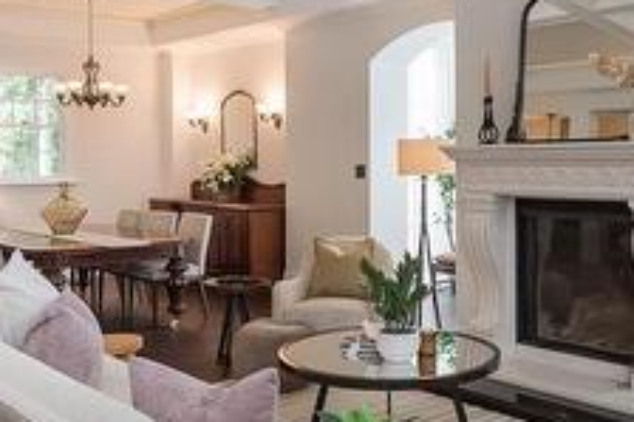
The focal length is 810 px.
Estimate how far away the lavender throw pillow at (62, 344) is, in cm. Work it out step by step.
Edges: (23, 339), (100, 380)
True span ≈ 30.1 cm
Span in the image = √((100 − 23)² + (380 − 339)²) = 87 px
Distance = focal length × true span ÷ span in the image = 810 × 30.1 ÷ 87 = 280.2 cm
